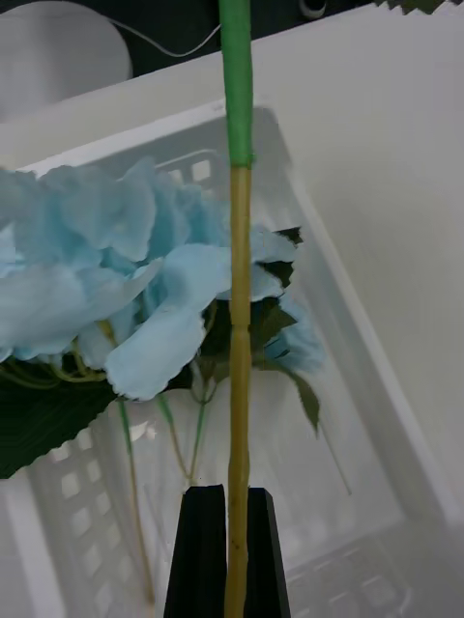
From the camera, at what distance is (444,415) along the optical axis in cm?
34.2

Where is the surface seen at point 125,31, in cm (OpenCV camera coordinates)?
(-36.0, -95.8, 128.8)

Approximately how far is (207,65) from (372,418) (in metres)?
0.405

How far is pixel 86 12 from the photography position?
4.088 feet

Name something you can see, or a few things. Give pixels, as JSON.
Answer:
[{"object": "thin yellowish-green stem", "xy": [238, 318]}]

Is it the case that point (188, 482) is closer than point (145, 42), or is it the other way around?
point (188, 482)

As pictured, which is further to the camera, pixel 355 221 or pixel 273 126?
pixel 355 221

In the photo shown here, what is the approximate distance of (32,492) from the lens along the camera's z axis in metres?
0.227

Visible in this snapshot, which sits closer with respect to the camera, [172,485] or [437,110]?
[172,485]

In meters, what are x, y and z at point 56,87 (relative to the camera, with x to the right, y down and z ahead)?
(-0.548, -0.704, 1.187)

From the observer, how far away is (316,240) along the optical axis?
0.338 metres

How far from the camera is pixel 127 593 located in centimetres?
28.1

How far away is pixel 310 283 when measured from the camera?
1.171ft

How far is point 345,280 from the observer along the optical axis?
330 mm

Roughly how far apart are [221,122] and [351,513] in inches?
13.03

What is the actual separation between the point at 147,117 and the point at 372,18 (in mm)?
282

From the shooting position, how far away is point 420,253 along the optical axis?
373 mm

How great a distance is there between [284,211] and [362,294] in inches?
4.32
